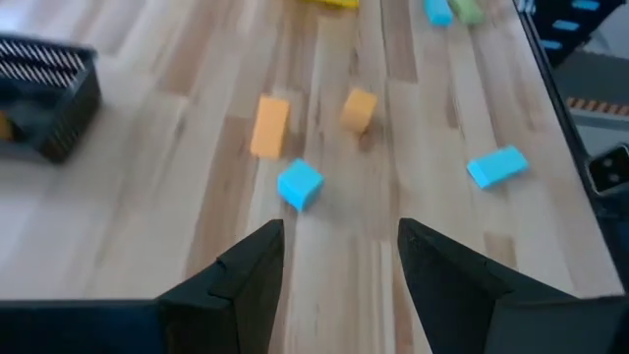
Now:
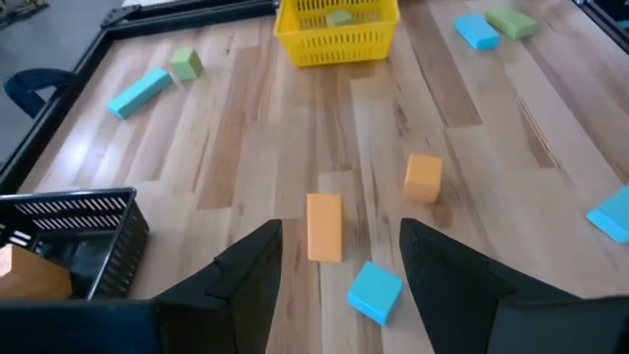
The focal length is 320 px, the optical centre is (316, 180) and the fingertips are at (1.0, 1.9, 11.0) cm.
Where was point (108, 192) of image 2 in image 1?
[66, 45]
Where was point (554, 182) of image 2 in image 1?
[454, 139]
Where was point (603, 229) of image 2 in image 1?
[474, 177]
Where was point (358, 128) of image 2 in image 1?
[316, 59]
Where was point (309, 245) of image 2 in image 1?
[253, 140]
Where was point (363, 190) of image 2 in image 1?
[308, 109]
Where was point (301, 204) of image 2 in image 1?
[253, 107]
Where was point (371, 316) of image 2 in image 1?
[291, 201]
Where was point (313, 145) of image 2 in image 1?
[273, 62]
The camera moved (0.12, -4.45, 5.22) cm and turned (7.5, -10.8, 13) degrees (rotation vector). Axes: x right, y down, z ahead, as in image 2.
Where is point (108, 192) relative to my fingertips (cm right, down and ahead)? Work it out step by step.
Same point in image 1: (66, 45)
Lens distortion: small
Without the rotation = (66, 45) rotated by (-7.5, 10.8, -13) degrees = (142, 148)
Disparity in y = 148 − 192 = -44 px
Pixels from centre = 148 − 180 = -32 px
Depth = (focal length × move down − pixels from centre × move ahead) ÷ disparity = (320 × (-4.45) − (-32) × 5.22) ÷ (-44) = (-1424 − (-167.04)) ÷ (-44) = -1256.96 ÷ (-44) = 28.6 cm
Right of the camera ≈ -18.8 cm
Down from the camera ≈ 1.1 cm
From the fingertips = (right, down, depth) − fingertips = (-18.8, 1.1, 28.6) − (1.0, 1.9, 11.0) = (-19.8, -0.8, 17.6) cm
Is that point where the fingertips would close? no
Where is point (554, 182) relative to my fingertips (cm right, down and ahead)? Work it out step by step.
Same point in image 1: (454, 139)
Lens distortion: small
Without the rotation = (454, 139) rotated by (-7.5, 10.8, -13) degrees = (520, 139)
Disparity in y = 139 − 182 = -43 px
Pixels from centre = 139 − 180 = -41 px
Depth = (focal length × move down − pixels from centre × move ahead) ÷ disparity = (320 × (-4.45) − (-41) × 5.22) ÷ (-43) = (-1424 − (-214.02)) ÷ (-43) = -1209.98 ÷ (-43) = 28.1 cm
Right of the camera ≈ 21.2 cm
Down from the camera ≈ 0.2 cm
From the fingertips = (right, down, depth) − fingertips = (21.2, 0.2, 28.1) − (1.0, 1.9, 11.0) = (20.2, -1.7, 17.1) cm
Is that point where the fingertips would close? no
